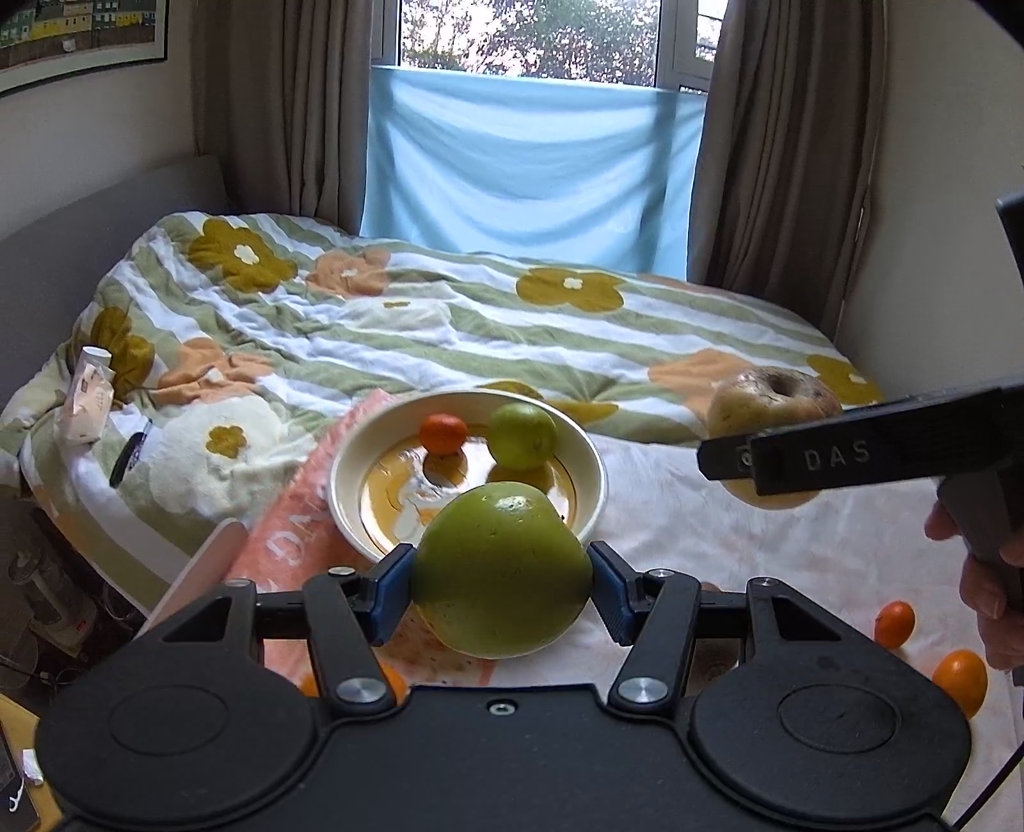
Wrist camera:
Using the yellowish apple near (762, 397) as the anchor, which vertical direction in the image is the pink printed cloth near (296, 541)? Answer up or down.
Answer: Down.
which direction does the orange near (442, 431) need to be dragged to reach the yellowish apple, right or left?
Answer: Right.
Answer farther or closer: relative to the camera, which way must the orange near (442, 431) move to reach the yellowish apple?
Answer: Closer.
